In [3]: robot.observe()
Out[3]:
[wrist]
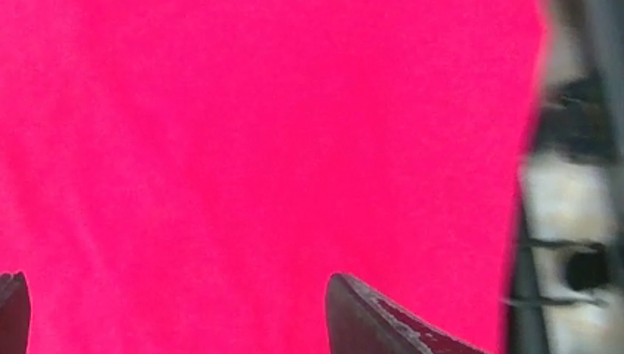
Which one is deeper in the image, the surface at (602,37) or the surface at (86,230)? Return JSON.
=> {"result": "surface at (86,230)"}
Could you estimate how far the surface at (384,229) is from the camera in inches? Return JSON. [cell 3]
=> {"result_in": 12.9}
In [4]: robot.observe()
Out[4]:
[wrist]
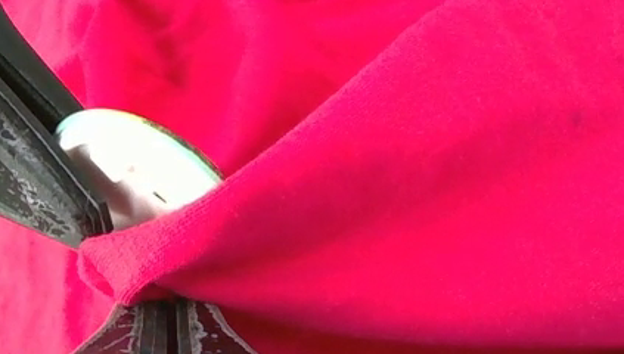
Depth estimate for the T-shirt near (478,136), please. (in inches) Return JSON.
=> {"result_in": 5.5}
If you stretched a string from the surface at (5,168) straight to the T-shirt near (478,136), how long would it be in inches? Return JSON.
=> {"result_in": 3.8}
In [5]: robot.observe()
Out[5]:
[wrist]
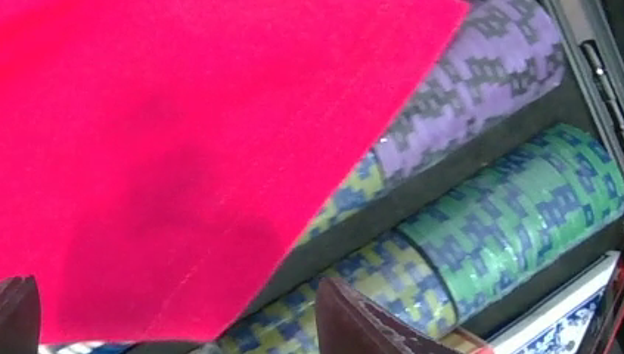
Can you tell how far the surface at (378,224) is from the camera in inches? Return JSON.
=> {"result_in": 8.3}
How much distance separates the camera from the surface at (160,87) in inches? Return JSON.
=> {"result_in": 7.2}
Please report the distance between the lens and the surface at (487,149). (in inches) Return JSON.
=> {"result_in": 8.8}
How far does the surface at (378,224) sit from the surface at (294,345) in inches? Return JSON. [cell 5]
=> {"result_in": 1.9}
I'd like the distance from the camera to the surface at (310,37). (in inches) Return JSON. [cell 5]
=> {"result_in": 7.4}
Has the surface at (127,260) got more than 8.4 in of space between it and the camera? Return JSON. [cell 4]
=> {"result": false}
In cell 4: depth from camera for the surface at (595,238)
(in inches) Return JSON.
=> {"result_in": 5.8}
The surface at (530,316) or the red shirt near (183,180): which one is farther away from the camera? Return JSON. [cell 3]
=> {"result": "red shirt near (183,180)"}
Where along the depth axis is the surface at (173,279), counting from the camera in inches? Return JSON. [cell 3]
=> {"result_in": 13.5}
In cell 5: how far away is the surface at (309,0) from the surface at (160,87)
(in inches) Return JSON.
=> {"result_in": 2.0}
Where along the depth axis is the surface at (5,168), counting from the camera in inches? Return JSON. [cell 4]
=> {"result_in": 4.6}
